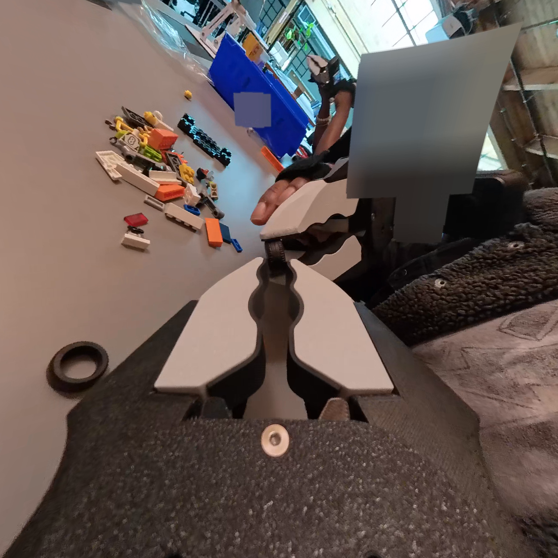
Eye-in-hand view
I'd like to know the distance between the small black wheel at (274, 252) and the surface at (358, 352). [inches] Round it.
3 in
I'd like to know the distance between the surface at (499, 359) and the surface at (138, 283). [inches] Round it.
10 in
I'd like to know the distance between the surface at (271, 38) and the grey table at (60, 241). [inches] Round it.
254 in
